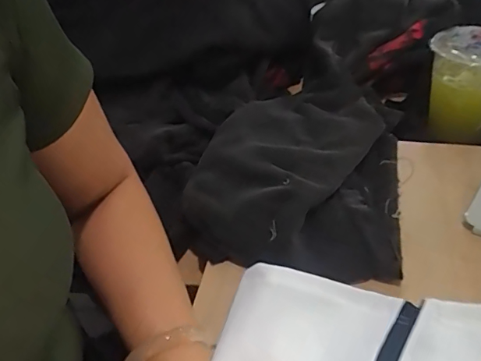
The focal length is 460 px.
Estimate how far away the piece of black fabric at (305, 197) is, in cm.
55.3
